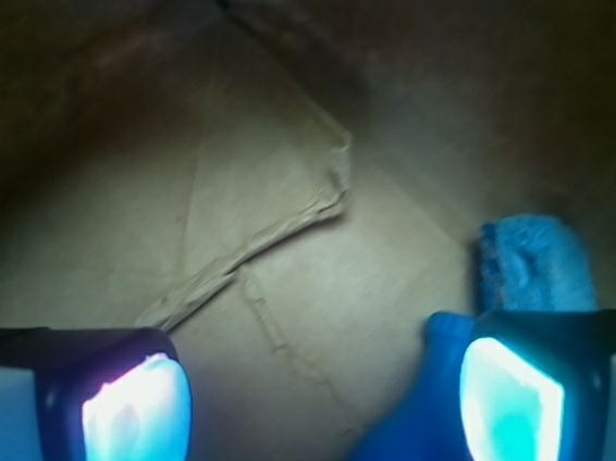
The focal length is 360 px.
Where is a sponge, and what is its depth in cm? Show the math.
Position in the image: (532, 264)
Edge pixels: (480, 263), (588, 263)
Apparent span = 588 − 480 = 108 px
Actual span ≈ 2.8 cm
Depth = focal length × actual span / apparent span = 360 × 2.8 / 108 = 9.3 cm
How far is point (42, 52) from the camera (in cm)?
11.3
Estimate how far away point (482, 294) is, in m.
0.110
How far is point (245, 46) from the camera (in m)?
0.132
